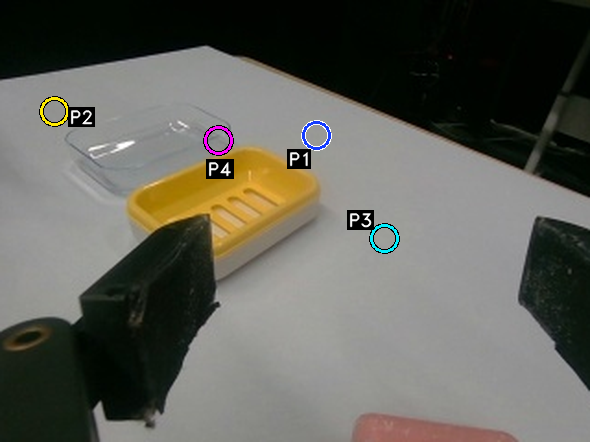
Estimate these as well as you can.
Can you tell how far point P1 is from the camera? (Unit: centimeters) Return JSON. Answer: {"result_cm": 46.7}
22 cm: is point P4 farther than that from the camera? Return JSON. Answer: {"result": true}
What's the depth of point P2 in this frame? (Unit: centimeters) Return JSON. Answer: {"result_cm": 47.5}
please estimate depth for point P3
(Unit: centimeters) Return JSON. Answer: {"result_cm": 32.7}
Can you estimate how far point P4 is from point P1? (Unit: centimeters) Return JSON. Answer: {"result_cm": 11.1}
